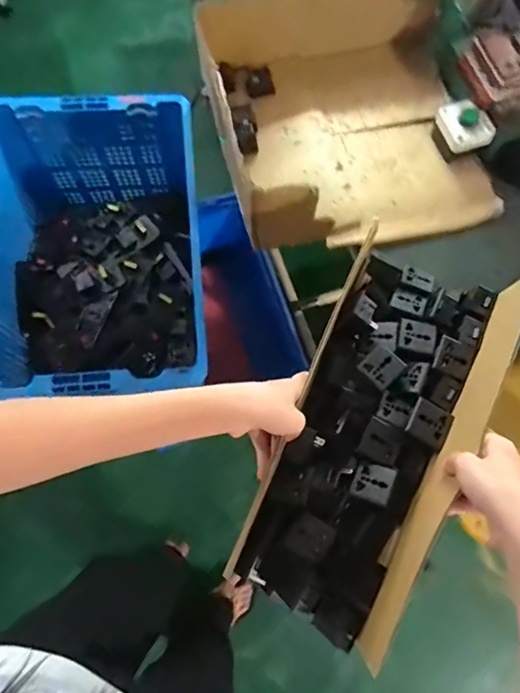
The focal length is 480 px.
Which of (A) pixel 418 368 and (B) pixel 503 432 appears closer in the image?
(A) pixel 418 368

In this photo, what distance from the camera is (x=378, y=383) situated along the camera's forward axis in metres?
0.504

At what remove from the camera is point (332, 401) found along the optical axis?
21.02 inches

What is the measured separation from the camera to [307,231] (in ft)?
2.238

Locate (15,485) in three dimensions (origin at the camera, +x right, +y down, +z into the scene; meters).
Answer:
(-0.159, 0.091, 0.323)

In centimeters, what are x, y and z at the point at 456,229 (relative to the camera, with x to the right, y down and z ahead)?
(30.2, -18.0, 72.5)

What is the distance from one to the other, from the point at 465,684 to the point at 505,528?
1092mm

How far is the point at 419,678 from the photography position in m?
1.151

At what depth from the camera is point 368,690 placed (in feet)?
3.794

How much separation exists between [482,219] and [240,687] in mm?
1256

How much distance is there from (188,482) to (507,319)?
129.2cm

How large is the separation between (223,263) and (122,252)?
0.430 metres

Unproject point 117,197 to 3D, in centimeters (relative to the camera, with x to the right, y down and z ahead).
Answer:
(-33.6, -35.3, 116.0)

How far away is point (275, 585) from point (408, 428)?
207mm

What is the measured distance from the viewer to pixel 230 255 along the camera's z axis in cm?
140.1

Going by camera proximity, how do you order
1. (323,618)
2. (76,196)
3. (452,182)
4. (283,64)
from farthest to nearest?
(76,196), (283,64), (452,182), (323,618)

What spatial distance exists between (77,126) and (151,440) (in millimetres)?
831

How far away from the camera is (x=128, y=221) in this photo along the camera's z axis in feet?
3.450

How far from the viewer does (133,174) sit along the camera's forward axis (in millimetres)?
1102

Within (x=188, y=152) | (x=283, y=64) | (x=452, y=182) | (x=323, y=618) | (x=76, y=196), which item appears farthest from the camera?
(x=76, y=196)

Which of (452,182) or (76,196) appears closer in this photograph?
(452,182)

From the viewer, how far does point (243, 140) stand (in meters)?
0.736
